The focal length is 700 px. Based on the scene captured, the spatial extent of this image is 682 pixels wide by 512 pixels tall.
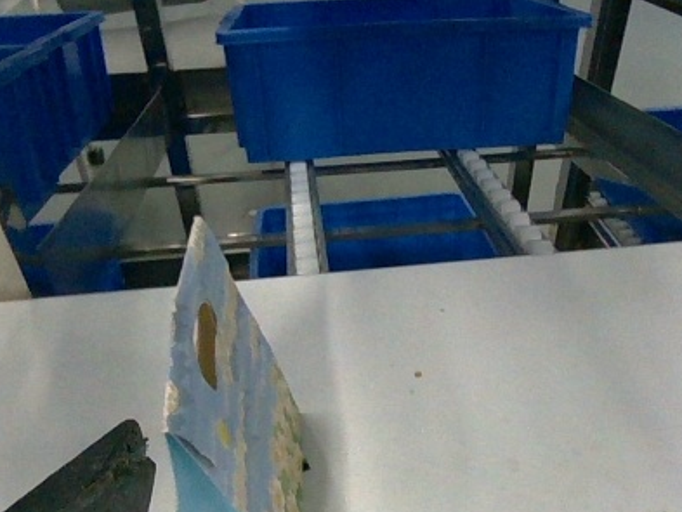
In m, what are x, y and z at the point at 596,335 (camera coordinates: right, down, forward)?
(0.177, 0.056, 0.469)

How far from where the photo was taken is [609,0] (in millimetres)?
1052

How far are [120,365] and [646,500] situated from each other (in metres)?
0.339

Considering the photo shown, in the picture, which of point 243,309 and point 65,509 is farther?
point 243,309

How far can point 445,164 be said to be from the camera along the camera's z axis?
38.92 inches

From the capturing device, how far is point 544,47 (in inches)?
34.57

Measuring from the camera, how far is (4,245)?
49.6cm

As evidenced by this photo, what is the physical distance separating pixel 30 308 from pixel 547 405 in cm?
37.3

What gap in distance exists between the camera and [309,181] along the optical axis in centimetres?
88.0

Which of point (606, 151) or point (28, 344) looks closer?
point (28, 344)

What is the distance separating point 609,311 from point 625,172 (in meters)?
0.484

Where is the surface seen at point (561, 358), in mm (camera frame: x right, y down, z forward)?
(147, 69, 453)

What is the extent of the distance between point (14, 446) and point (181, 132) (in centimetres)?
82.4

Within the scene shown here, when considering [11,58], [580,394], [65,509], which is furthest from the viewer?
[11,58]

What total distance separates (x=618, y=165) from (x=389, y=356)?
1.979 ft

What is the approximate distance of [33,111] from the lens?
83.1 centimetres

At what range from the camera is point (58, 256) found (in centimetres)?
58.2

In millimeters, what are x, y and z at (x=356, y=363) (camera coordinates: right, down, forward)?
(11, 72, 460)

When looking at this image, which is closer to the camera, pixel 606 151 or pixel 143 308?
pixel 143 308

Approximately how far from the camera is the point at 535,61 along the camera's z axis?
885mm

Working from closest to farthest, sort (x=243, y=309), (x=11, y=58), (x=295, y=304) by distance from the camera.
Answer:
(x=243, y=309)
(x=295, y=304)
(x=11, y=58)

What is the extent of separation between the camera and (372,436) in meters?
0.409

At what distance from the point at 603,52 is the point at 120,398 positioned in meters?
0.961
